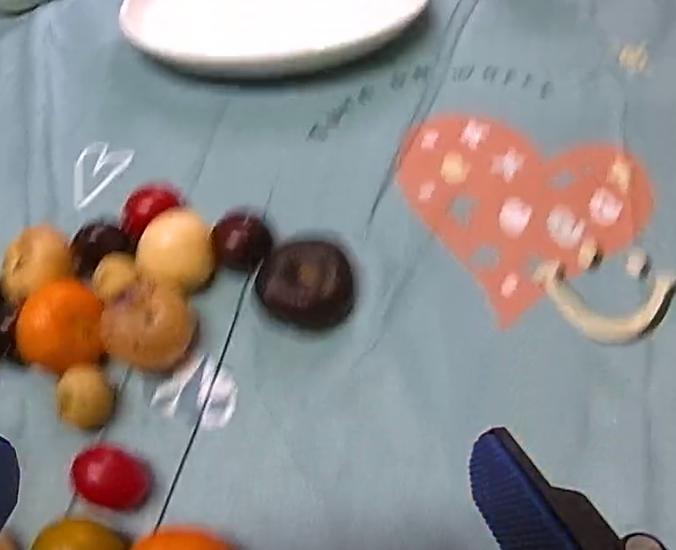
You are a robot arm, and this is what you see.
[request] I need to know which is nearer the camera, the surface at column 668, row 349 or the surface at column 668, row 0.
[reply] surface at column 668, row 349
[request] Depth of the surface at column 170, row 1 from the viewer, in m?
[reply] 0.423
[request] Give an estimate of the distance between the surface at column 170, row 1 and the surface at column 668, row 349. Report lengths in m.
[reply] 0.456
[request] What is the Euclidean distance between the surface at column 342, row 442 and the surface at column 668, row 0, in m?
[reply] 0.496
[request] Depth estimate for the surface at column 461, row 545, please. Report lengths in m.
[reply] 0.193
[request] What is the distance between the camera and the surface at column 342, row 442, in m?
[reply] 0.220
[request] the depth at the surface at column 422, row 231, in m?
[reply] 0.278
